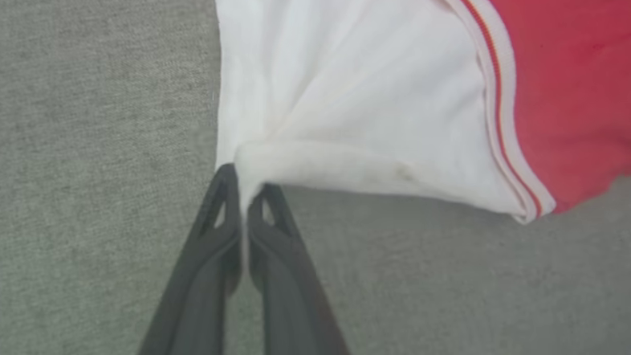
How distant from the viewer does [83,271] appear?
0.13 meters

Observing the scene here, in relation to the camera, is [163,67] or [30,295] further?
[163,67]

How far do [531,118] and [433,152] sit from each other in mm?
42

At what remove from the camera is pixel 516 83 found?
15.4 cm

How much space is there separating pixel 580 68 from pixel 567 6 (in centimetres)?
2.9

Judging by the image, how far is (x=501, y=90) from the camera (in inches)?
6.01

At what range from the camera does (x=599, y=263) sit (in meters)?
0.17

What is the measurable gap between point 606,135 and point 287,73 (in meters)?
0.13

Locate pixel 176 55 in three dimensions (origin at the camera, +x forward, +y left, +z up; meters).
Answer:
(0.150, 0.056, 0.050)

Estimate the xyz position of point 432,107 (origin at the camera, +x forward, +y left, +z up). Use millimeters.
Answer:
(146, -42, 26)

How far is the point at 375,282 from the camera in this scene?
149 mm

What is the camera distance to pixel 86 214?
13.0cm

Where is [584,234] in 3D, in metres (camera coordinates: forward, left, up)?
(0.170, -0.107, -0.023)

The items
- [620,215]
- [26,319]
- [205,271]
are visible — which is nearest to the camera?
[205,271]

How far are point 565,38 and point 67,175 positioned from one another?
0.658 feet

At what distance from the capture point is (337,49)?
0.14 meters

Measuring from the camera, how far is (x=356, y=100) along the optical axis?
136 mm

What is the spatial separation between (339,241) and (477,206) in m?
0.05

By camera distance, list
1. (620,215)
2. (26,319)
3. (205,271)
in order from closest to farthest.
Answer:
(205,271), (26,319), (620,215)

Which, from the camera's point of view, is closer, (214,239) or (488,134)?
(214,239)

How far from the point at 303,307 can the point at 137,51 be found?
12.9cm

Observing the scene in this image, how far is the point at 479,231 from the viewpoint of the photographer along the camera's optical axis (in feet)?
0.53

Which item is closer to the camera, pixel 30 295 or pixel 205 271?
pixel 205 271
